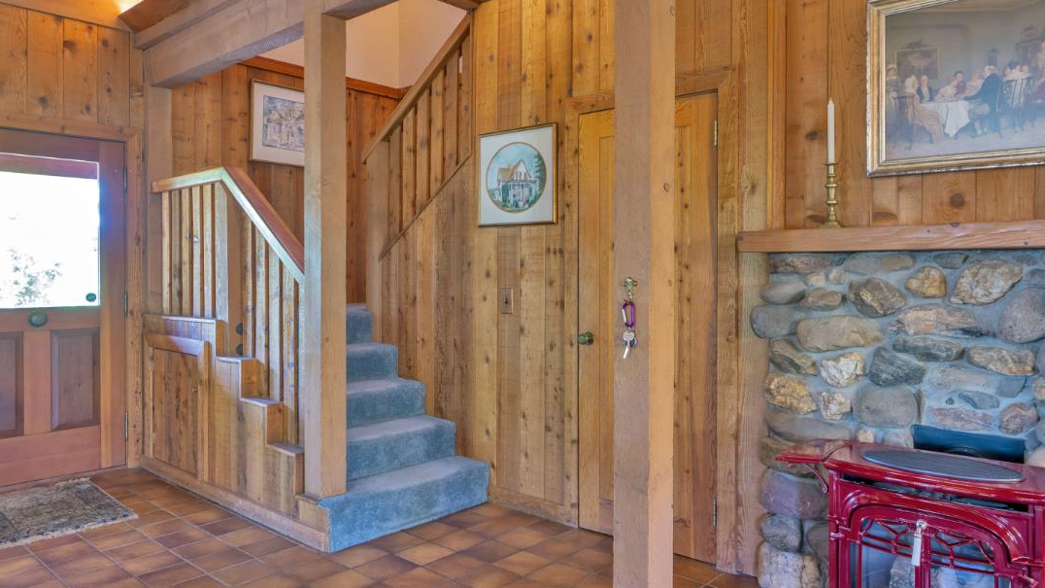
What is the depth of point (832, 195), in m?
2.681
